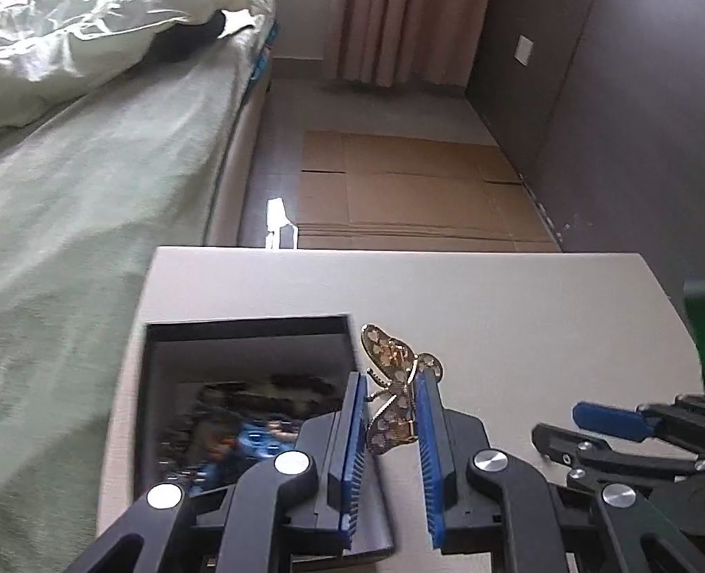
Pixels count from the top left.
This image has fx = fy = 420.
**Question:** How far is it from the dark wall at (701, 77) over to the black jewelry box at (247, 352)?
a: 860 millimeters
b: 494 millimeters
**Answer:** a

**Question:** Checking: how far is the gold butterfly brooch at (395, 380) from my camera right now?
a: 65 millimeters
b: 119 millimeters
c: 393 millimeters
d: 216 millimeters
**Answer:** b

**Question:** distance from the point at (78, 87) to the gold butterfly brooch at (395, 380)?
a: 958 millimeters
b: 632 millimeters
**Answer:** b

**Question:** Can you tell how far the black jewelry box at (247, 352) is from the camera?
a: 212 millimeters
b: 130 millimeters
**Answer:** a

